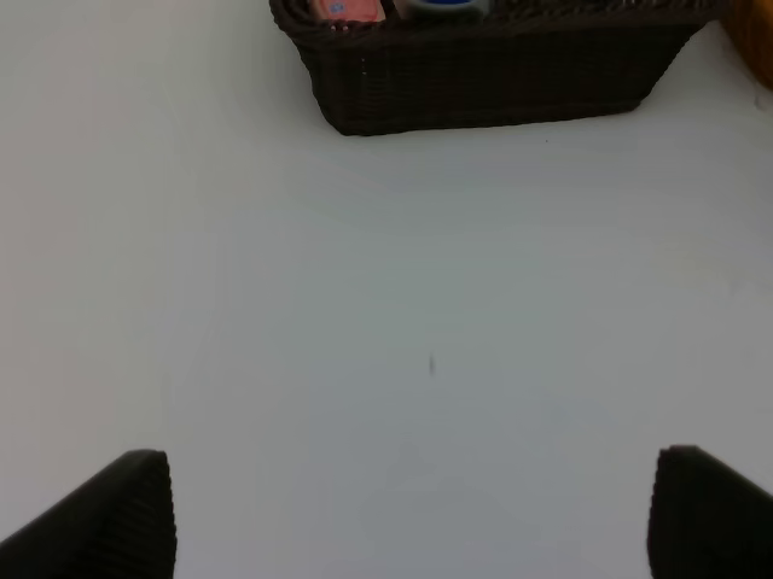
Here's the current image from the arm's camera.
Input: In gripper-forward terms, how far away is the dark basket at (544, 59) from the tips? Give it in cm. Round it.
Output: Something like 39cm.
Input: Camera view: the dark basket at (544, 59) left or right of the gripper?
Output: The dark basket at (544, 59)? right.
